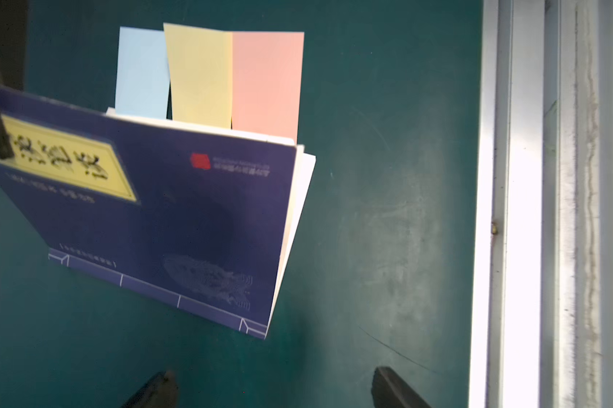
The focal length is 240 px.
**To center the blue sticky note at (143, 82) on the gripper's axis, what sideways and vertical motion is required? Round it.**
Move the gripper 12 cm left and 9 cm up.

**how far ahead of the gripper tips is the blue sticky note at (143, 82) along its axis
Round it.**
Roughly 18 cm.

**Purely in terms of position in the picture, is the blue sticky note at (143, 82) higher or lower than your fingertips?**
In the picture, the blue sticky note at (143, 82) appears higher than the fingertips.

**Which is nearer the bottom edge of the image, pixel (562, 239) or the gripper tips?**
The gripper tips are closer to the bottom edge than pixel (562, 239).

